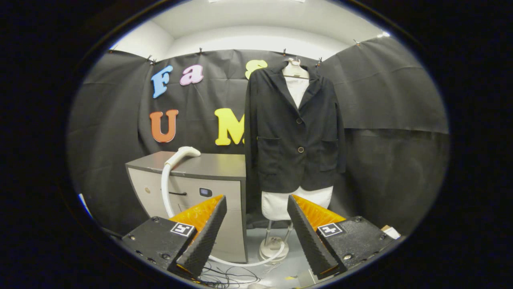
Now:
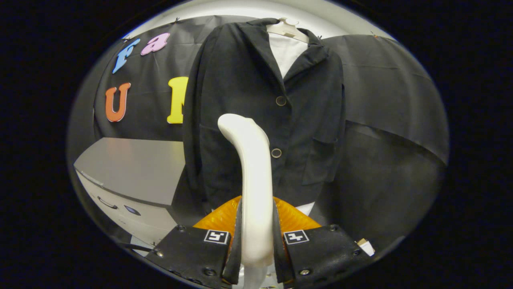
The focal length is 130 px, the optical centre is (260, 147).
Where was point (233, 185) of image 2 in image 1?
[278, 170]
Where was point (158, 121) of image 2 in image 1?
[206, 142]
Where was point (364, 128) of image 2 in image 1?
[365, 131]
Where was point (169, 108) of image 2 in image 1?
[216, 133]
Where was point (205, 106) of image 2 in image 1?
[260, 126]
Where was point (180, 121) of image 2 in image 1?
[227, 143]
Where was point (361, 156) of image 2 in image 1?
[367, 153]
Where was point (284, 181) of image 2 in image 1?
[307, 168]
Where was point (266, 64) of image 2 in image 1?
[287, 100]
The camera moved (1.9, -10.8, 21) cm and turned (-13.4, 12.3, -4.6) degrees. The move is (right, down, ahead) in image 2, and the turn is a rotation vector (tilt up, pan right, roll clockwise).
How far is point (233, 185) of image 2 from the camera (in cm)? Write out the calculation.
Match in image 1: (278, 170)
Lens distortion: too large to triangulate
Depth ≈ 26.8 cm
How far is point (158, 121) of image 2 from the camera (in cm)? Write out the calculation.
Match in image 1: (206, 142)
Lens distortion: too large to triangulate
Depth ≈ 54.3 cm
